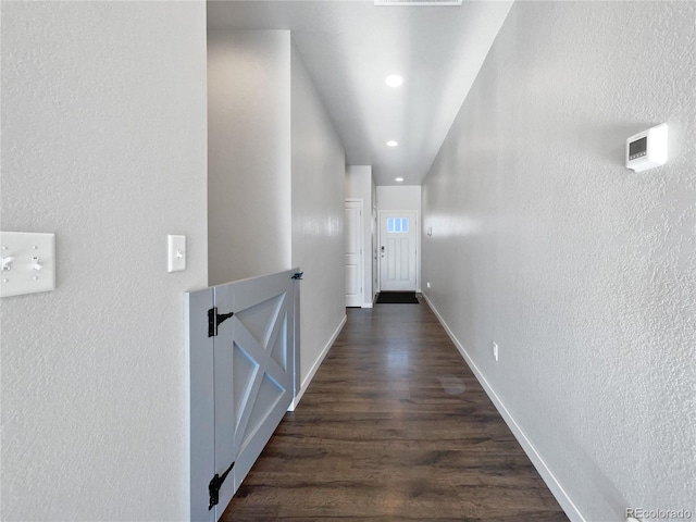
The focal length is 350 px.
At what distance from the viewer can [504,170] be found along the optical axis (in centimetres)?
218

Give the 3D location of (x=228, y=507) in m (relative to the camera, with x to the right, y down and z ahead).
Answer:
(-0.51, 1.06, 1.50)

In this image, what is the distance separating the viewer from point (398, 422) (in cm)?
219

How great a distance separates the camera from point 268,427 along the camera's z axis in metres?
1.90

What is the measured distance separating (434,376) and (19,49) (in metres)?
2.99

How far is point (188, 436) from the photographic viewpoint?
1155 mm

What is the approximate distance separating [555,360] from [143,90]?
181 centimetres

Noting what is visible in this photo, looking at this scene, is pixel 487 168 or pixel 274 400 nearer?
pixel 274 400

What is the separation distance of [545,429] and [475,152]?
2130 mm

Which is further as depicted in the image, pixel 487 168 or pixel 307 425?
pixel 487 168

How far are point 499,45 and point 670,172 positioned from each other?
5.83 ft

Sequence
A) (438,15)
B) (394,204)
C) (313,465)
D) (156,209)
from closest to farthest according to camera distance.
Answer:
(156,209)
(313,465)
(438,15)
(394,204)

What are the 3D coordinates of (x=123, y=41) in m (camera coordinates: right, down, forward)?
(-0.55, -0.54, 0.86)

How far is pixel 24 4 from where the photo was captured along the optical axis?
24.8 inches

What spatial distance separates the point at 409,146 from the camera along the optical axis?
4973 mm

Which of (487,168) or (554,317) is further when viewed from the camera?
(487,168)

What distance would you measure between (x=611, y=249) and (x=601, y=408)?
551mm

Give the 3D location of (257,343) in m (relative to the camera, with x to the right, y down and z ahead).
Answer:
(-0.45, 0.41, 1.73)

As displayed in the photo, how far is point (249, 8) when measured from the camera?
2.13 metres

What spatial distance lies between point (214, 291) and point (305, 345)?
151cm

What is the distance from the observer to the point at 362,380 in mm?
2879

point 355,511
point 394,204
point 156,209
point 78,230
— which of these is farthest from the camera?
point 394,204

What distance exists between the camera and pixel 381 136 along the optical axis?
4512mm
